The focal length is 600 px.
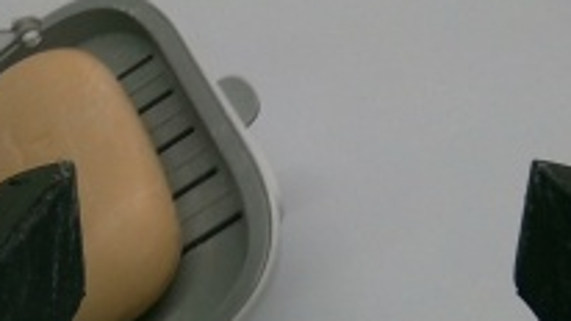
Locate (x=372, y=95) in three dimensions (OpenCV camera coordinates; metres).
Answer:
(0.038, -0.029, 0.272)

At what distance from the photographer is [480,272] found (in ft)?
0.754

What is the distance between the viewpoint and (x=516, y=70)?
297 mm

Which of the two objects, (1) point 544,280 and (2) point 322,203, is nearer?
(1) point 544,280

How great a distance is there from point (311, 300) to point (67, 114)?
10.4 cm

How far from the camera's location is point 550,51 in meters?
0.309

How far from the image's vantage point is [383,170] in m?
0.249

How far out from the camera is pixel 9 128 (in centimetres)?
16.7

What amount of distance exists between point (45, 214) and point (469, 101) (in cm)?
23.2

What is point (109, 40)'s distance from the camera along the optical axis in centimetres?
20.4

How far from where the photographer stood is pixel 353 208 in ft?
0.773

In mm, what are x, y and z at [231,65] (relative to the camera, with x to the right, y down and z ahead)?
(-25, -43, 268)

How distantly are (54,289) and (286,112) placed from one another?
0.181 meters

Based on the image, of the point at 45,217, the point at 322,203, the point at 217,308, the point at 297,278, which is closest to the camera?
the point at 45,217

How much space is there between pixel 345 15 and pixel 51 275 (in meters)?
0.241

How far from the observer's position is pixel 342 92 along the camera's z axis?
0.269 m

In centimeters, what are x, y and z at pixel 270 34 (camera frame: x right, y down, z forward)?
(-0.8, -5.9, 28.3)

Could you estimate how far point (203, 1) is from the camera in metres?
0.289

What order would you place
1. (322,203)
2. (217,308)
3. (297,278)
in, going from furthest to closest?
(322,203), (297,278), (217,308)

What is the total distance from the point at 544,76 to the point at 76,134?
0.228 m

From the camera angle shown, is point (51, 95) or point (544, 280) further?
point (51, 95)

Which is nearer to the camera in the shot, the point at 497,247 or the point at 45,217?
the point at 45,217

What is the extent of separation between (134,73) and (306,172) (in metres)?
0.081
